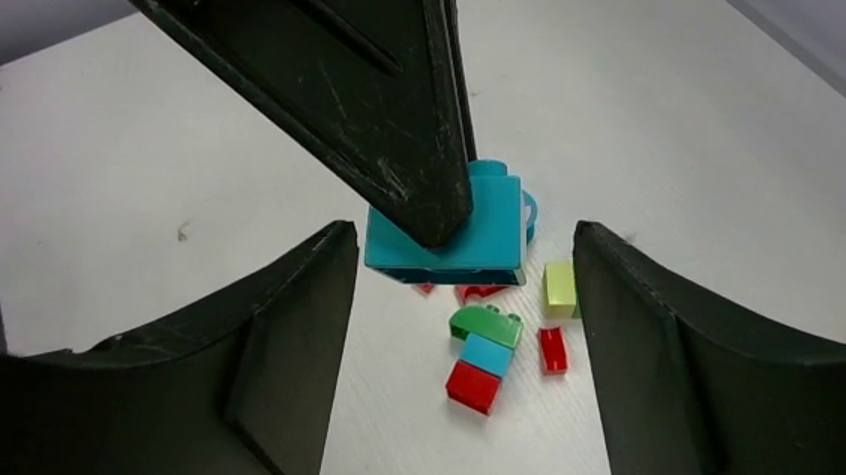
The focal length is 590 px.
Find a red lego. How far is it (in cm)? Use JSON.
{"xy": [473, 385], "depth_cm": 37.4}
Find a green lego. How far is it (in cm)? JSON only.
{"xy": [486, 321], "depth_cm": 39.6}
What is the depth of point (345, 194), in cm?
48.8
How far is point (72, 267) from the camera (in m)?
0.460
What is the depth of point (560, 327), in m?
0.415
